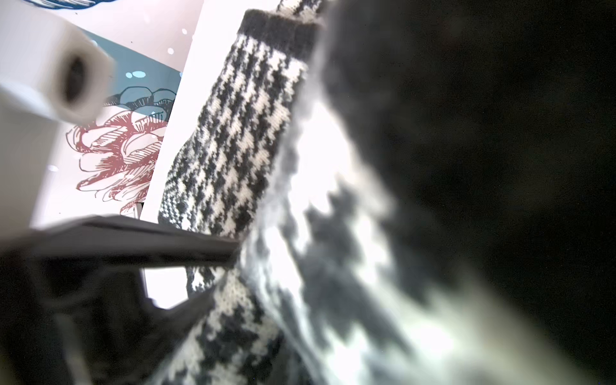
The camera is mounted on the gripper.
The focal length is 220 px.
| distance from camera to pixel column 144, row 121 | 355mm |
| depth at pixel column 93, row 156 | 346mm |
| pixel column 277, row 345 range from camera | 61mm |
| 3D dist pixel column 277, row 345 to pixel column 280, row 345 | 1mm |
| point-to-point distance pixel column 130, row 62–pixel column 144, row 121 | 81mm |
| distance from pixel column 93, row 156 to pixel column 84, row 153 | 11mm |
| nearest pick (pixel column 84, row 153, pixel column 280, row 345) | Pixel column 280, row 345 |
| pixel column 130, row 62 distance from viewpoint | 309mm |
